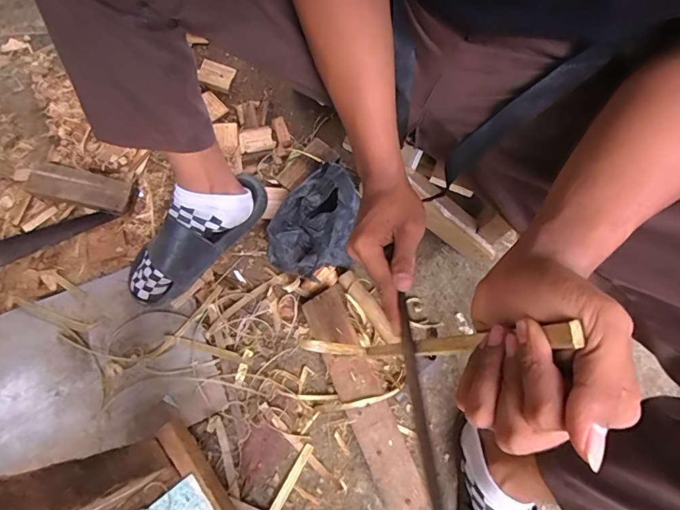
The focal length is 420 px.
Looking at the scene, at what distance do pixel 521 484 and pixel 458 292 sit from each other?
0.302 meters

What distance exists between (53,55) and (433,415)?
3.207 ft

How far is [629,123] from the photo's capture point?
0.934 feet

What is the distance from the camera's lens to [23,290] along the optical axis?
669 mm

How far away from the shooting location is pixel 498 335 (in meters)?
0.245

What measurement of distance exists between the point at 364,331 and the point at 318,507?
0.255 metres

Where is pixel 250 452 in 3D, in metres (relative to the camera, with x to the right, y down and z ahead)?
(-0.133, 0.290, 0.647)

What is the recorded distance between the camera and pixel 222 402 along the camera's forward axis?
2.154 ft

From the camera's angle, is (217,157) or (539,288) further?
(217,157)

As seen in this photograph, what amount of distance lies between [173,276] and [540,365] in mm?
571

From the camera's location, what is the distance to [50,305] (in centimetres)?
66.9

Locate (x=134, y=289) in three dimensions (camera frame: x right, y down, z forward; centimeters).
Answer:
(-31.8, 5.2, 65.4)

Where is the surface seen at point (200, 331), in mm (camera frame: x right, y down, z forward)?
(-223, 120, 682)

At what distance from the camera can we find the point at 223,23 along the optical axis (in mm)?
411

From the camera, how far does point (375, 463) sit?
618mm

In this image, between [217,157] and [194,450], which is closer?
[194,450]

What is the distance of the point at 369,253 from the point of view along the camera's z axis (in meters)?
0.405

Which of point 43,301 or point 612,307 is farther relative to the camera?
point 43,301

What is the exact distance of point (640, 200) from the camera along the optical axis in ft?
0.881

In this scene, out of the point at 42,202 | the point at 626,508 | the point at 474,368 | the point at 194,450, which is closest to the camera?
the point at 474,368

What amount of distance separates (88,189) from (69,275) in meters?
0.146

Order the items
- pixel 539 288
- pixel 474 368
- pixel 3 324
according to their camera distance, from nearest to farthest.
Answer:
pixel 539 288 < pixel 474 368 < pixel 3 324

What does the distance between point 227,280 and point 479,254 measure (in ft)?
1.415
